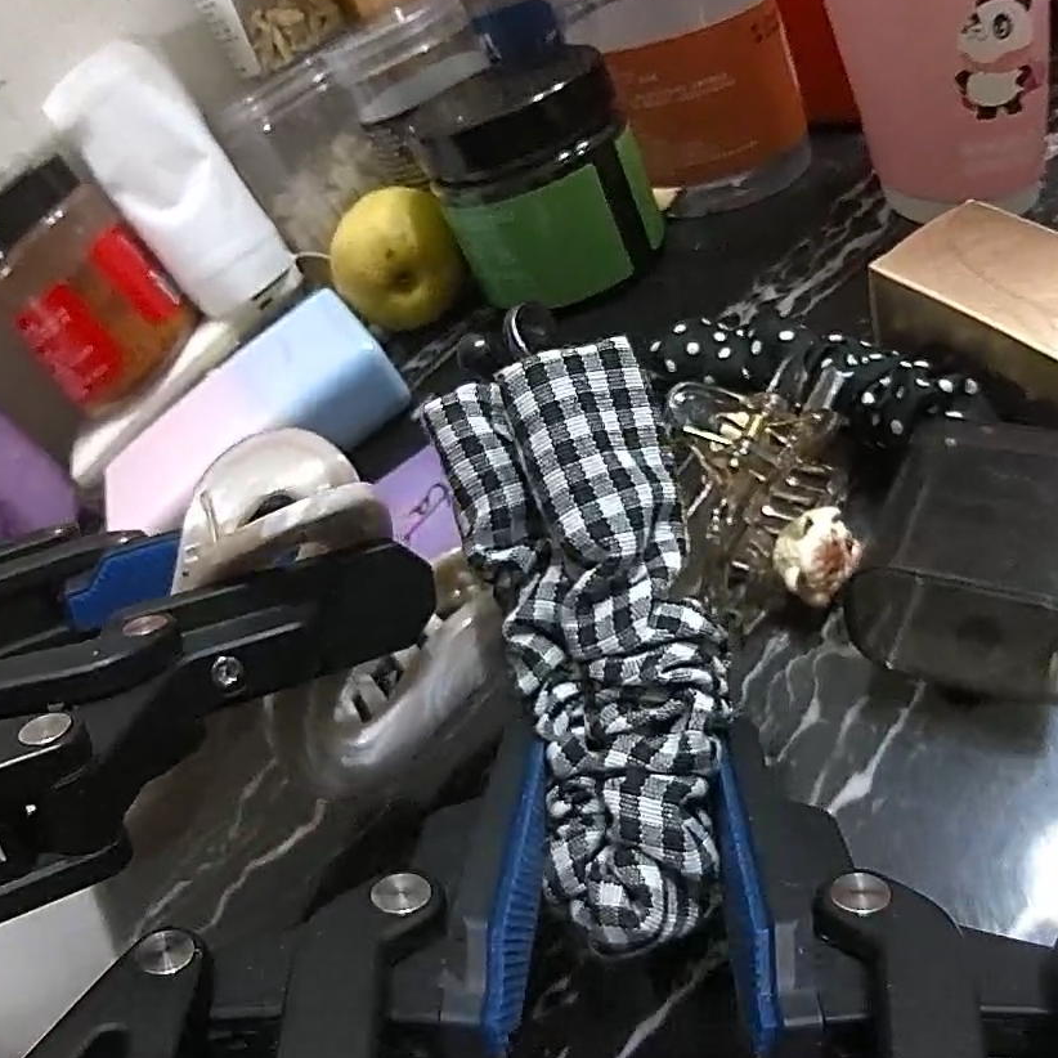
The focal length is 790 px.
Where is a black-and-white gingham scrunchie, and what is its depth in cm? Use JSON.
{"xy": [556, 467], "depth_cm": 11.1}
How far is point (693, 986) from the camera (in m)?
0.126
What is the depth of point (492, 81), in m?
0.241
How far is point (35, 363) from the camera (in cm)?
29.2
